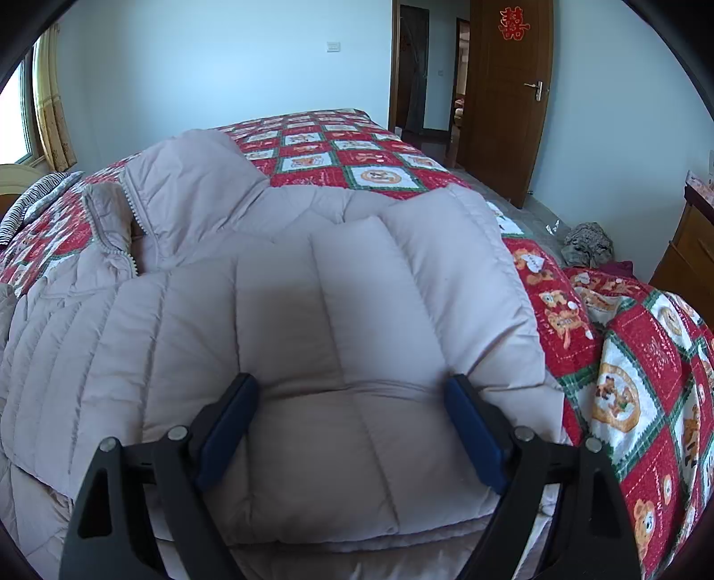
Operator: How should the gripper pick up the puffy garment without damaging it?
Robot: Pinch a loose fold of the fabric gently and lift slowly, keeping the jaws clear of the zip.
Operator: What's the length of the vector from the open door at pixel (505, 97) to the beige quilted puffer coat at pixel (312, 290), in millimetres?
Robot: around 2261 millimetres
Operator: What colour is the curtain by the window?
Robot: The curtain is a yellowish cream colour.
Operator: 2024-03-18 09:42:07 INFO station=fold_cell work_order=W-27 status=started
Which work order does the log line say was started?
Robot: Work order W-27.
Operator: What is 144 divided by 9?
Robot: 144 divided by 9 is 16.
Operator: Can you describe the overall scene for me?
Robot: This is a bedroom with pale walls, where a quilted garment lies on a bed with a patterned cover. Two gripper jaws reach in from the bottom of the view. There is a window on the left and a doorway towards the back right.
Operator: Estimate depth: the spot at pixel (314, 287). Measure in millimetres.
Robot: around 146 millimetres
